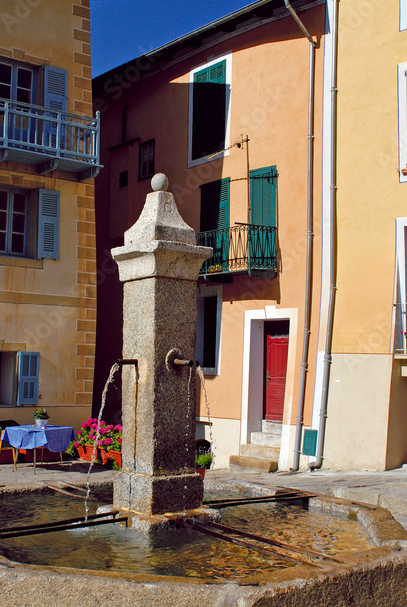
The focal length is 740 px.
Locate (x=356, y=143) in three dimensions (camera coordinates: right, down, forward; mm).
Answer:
(2984, -3142, 14688)

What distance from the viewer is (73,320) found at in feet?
51.6

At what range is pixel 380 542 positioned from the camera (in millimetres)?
5266

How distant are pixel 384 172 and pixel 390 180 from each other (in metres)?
0.22

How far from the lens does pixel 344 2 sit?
15.0 meters

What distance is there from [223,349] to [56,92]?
6.81 meters

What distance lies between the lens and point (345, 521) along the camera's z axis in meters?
6.26

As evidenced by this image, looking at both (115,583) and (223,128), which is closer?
(115,583)

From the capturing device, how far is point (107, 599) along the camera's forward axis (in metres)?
3.63

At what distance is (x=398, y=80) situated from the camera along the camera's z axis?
46.7ft

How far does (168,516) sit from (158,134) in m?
15.1

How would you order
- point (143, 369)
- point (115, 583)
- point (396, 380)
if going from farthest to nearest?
point (396, 380) > point (143, 369) > point (115, 583)

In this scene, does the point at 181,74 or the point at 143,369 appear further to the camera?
the point at 181,74

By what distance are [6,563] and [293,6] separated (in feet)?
47.5

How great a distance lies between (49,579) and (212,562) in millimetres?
1451

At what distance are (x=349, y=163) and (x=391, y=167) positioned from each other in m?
0.91

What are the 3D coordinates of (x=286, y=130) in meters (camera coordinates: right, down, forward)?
(1.77, -3.71, 15.97)

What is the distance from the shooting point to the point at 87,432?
15009 millimetres

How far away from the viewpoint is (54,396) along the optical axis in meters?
15.3

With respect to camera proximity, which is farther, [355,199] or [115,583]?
[355,199]

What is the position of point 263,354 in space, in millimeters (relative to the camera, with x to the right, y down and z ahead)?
(1339, 1159, 16691)

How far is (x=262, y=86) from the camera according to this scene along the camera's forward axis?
16.6 m

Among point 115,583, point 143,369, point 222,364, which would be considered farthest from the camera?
point 222,364
